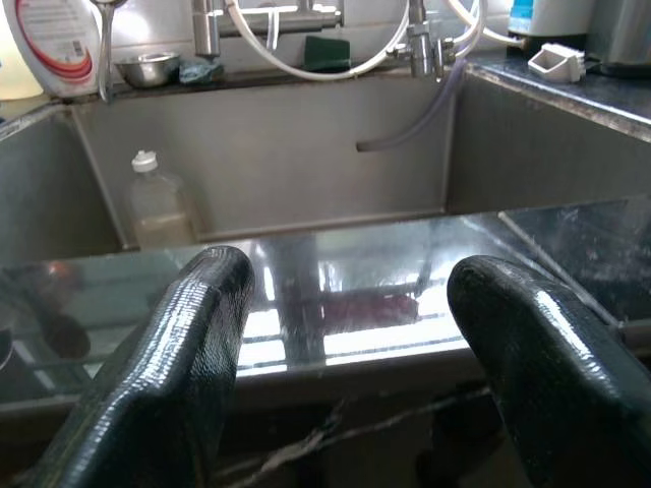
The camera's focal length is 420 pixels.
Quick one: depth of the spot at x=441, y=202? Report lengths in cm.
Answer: Approximately 64.9cm.
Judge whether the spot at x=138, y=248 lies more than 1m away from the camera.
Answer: no
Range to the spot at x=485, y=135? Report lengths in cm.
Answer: About 49.5cm from the camera.
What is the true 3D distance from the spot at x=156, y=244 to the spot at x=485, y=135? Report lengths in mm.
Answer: 447mm or so.
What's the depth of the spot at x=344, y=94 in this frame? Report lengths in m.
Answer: Roughly 0.556m.
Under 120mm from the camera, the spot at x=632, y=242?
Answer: no
